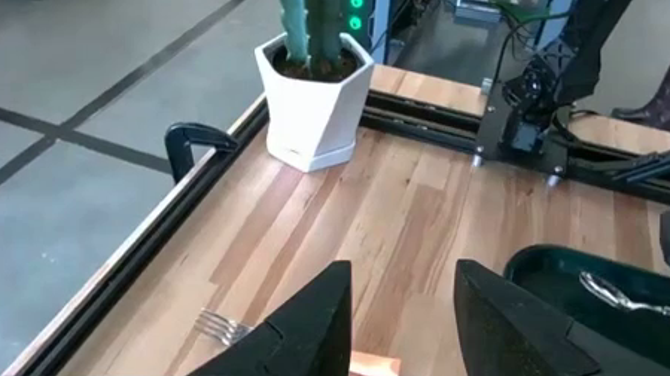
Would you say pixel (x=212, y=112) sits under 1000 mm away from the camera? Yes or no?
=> no
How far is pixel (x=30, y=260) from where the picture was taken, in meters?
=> Around 1.620 m.
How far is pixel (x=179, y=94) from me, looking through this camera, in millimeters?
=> 2339 mm.
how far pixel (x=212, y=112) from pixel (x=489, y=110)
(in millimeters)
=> Close to 1724 mm.
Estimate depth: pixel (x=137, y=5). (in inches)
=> Looks like 118.4 in.
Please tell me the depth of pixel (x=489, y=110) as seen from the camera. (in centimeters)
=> About 72.3 cm.
